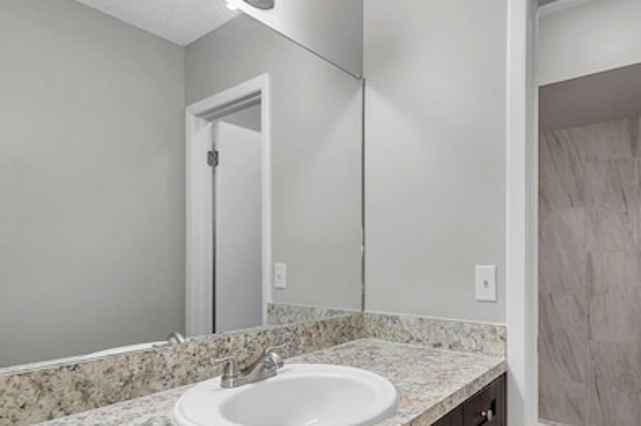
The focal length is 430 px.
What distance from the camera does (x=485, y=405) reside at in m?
1.10

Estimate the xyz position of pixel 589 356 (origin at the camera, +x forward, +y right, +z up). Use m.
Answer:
(2.58, 1.77, -0.94)

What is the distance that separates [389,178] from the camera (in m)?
1.61

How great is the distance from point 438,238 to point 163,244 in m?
0.85

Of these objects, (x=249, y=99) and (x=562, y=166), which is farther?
(x=562, y=166)

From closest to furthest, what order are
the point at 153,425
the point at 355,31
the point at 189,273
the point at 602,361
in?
the point at 153,425 → the point at 189,273 → the point at 355,31 → the point at 602,361

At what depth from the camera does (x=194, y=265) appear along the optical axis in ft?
3.90

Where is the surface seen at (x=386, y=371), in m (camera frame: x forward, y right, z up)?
(1.13, 0.18, -0.43)

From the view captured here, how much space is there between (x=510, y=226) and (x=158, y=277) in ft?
3.24

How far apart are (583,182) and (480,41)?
182 cm

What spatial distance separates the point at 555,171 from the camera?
2.84 meters

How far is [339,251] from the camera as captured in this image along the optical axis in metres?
1.59

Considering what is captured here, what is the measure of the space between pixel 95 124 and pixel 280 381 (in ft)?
2.35

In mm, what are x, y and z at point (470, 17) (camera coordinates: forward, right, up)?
(1440, 499, 634)

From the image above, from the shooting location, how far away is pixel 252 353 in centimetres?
125

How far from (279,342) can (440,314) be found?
21.2 inches

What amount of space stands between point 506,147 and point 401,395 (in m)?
0.82

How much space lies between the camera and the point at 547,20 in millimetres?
2179

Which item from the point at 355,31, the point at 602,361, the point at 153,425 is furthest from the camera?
the point at 602,361

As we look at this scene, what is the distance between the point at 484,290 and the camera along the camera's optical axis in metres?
1.30

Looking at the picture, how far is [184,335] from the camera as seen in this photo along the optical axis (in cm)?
112

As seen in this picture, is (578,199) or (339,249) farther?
(578,199)

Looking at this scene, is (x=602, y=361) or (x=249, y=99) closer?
(x=249, y=99)
